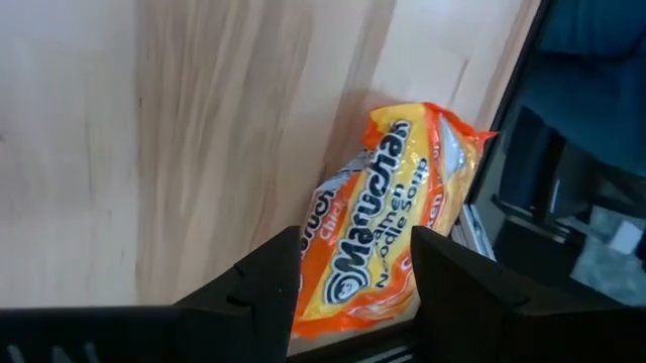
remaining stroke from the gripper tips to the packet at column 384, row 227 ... 1.5 in.
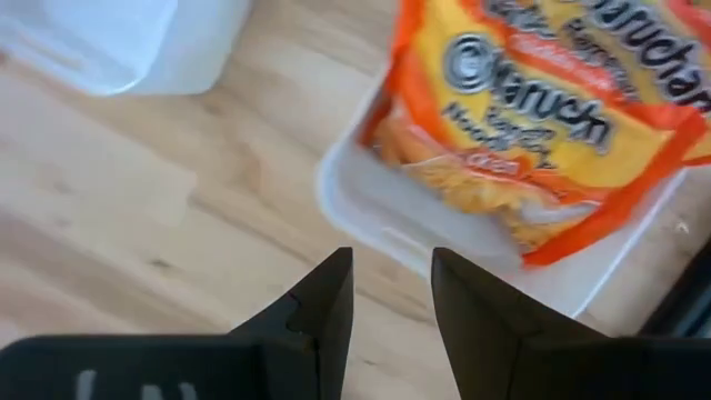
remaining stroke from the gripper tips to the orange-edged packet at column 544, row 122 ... 2.3 in.
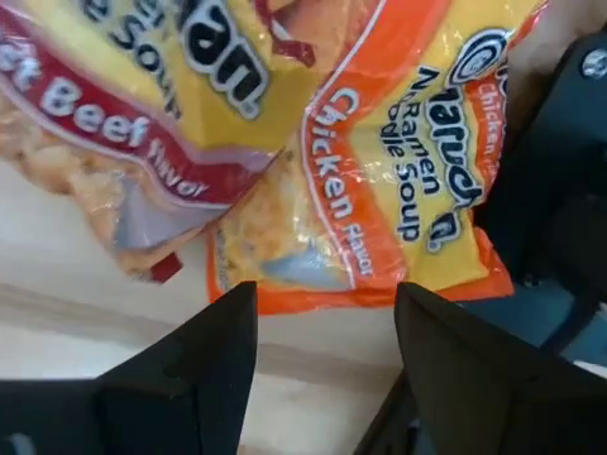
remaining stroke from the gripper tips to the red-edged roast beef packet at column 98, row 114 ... 0.6 in.
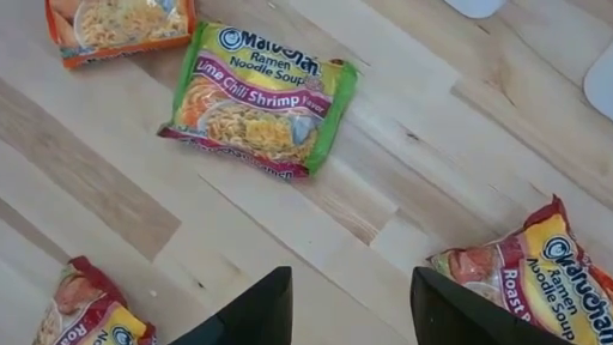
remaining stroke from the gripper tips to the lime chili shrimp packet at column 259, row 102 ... 9.6 in.
